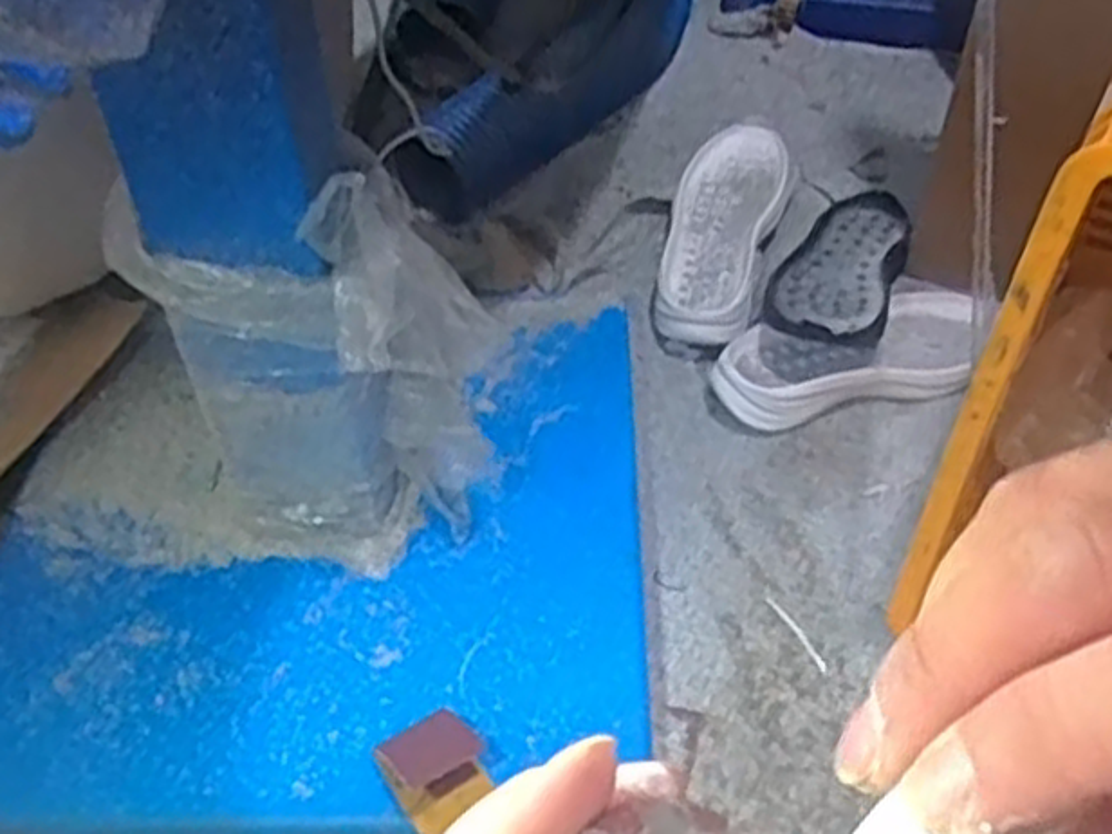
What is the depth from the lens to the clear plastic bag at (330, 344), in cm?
81.1
